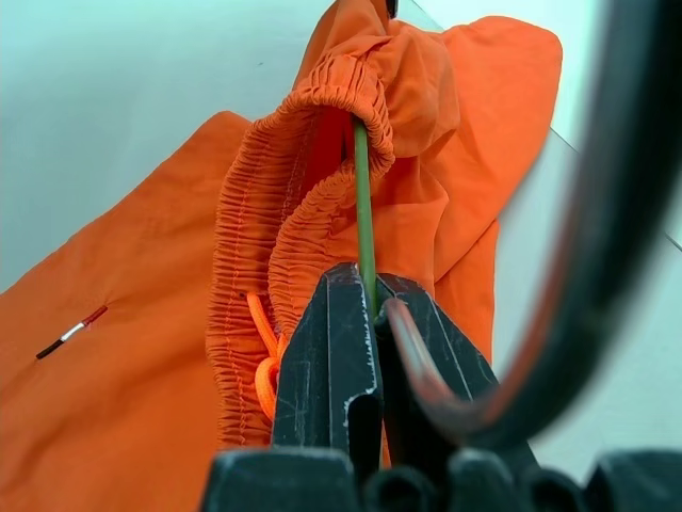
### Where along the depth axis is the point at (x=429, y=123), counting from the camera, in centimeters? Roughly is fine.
Somewhere near 14 cm.

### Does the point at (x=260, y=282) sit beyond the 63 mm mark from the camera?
yes

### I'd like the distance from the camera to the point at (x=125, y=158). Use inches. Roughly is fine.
12 in.

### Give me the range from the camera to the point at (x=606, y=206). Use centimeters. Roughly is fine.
The point at (x=606, y=206) sits about 7 cm away.

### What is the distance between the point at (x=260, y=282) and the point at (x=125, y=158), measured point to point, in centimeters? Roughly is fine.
~22 cm

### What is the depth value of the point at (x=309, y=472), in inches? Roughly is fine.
I'd estimate 2 in.

